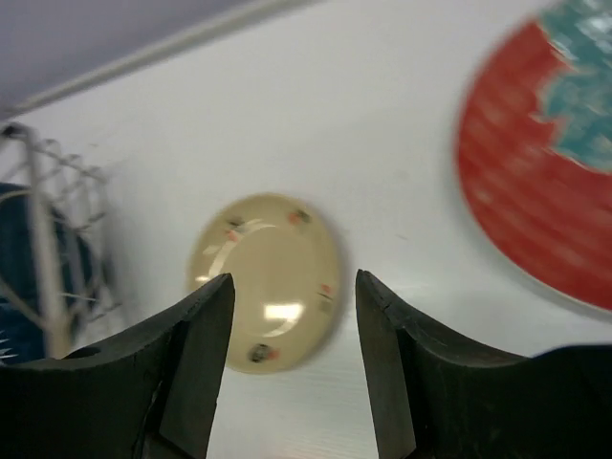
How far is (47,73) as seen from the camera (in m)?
0.603

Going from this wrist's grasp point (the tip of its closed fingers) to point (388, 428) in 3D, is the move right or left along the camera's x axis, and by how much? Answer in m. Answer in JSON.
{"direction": "right", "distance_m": 0.025}

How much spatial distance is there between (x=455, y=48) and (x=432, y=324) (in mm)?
303

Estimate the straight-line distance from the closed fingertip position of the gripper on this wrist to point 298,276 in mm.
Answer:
180

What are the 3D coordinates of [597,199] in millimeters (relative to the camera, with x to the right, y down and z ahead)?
(185, -21, 239)

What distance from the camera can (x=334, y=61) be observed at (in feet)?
1.220

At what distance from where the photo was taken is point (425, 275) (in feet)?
0.940

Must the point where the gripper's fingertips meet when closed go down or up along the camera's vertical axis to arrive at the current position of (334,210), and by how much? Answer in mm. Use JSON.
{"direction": "up", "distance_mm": 38}

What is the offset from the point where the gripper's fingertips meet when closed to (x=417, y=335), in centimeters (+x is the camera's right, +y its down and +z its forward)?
(2.9, 0.4, -6.6)

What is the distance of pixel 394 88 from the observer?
1.097 ft

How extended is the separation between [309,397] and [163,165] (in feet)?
1.014

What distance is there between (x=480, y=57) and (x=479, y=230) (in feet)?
0.477

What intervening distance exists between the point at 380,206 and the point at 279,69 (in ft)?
0.645

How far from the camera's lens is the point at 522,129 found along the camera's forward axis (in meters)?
0.270

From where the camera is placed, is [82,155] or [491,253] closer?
[491,253]

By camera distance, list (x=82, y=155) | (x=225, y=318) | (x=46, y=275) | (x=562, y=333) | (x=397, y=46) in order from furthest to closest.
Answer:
(x=82, y=155)
(x=397, y=46)
(x=46, y=275)
(x=562, y=333)
(x=225, y=318)

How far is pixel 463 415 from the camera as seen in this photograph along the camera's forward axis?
0.176 feet

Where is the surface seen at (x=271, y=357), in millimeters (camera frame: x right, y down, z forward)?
(-31, 104, 316)

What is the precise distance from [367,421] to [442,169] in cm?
20.1

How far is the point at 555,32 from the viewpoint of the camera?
281 millimetres

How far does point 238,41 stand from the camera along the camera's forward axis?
44.3cm

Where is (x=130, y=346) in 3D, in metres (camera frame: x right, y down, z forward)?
(-0.036, 0.023, 0.077)

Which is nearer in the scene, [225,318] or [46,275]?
[225,318]

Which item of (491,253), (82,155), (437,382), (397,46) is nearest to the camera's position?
(437,382)

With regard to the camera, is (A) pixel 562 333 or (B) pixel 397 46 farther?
(B) pixel 397 46

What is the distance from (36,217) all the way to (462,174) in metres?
0.339

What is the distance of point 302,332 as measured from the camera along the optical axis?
1.030ft
